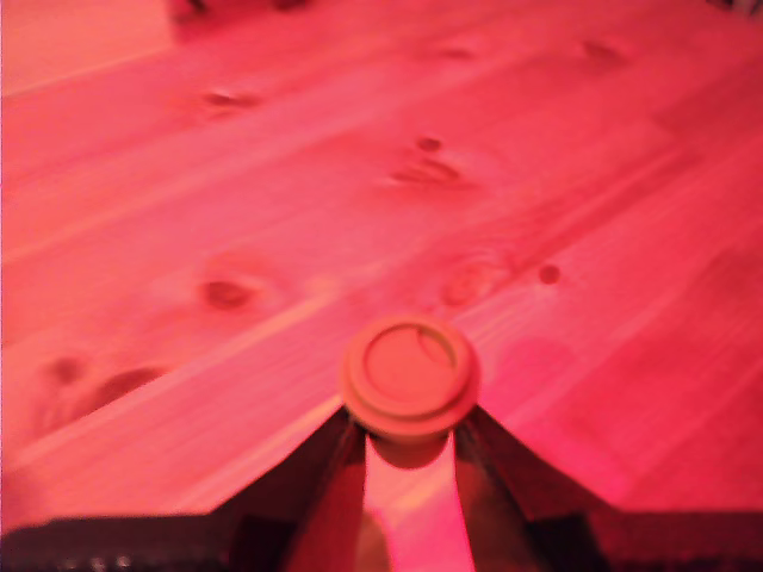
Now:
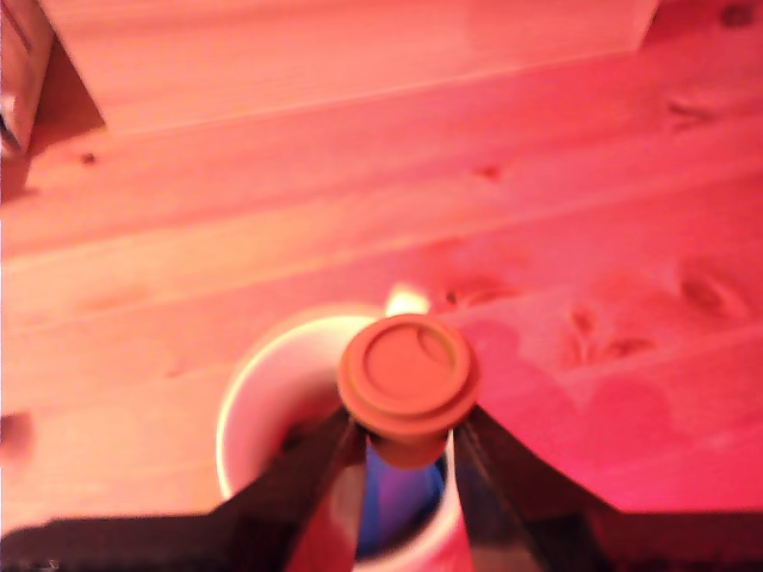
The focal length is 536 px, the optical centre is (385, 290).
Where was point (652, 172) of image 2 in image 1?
[182, 169]
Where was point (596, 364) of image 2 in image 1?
[78, 419]
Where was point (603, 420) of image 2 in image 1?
[77, 495]
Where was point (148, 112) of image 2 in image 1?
out of view
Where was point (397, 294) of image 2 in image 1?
out of view
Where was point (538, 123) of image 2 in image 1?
[44, 142]
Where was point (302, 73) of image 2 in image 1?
out of view
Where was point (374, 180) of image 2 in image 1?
out of view
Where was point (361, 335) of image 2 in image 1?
moved
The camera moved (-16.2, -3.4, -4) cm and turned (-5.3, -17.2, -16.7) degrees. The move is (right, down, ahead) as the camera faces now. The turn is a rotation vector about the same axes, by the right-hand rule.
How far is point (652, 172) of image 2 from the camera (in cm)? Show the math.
Same point in image 1: (182, 169)
Lens distortion: small
Corrected for the turn = (182, 169) rotated by (5.3, 17.2, 16.7) degrees = (395, 95)
Shift in x = 395 - 652 = -257 px
Pixels from centre = 395 - 385 = 10 px
Depth = (focal length · move right - pixels from centre · move ahead) / shift = (536 · (-16.2) - 10 · (-4)) / (-257) = (-8683.2 - (-40)) / (-257) = -8643.2 / (-257) = 33.6 cm
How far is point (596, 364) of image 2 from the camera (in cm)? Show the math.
Same point in image 1: (78, 419)
Lens distortion: small
Corrected for the turn = (78, 419) rotated by (5.3, 17.2, 16.7) degrees = (252, 296)
Shift in x = 252 - 596 = -344 px
Pixels from centre = 252 - 385 = -133 px
Depth = (focal length · move right - pixels from centre · move ahead) / shift = (536 · (-16.2) - (-133) · (-4)) / (-344) = (-8683.2 - 532) / (-344) = -9215.2 / (-344) = 26.8 cm
